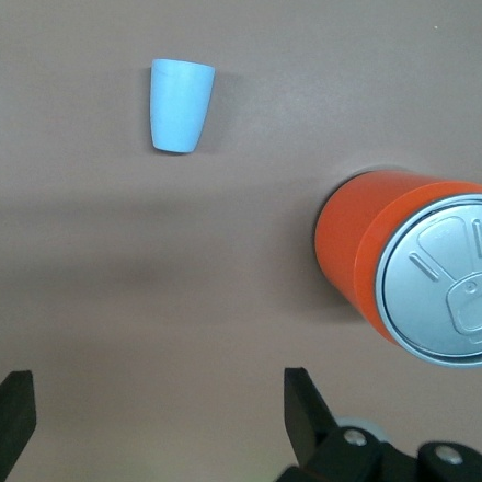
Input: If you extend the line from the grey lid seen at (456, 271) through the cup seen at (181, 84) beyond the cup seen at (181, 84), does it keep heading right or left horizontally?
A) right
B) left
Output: B) left
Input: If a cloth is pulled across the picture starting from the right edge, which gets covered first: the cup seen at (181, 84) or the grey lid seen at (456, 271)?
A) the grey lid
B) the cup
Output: A) the grey lid
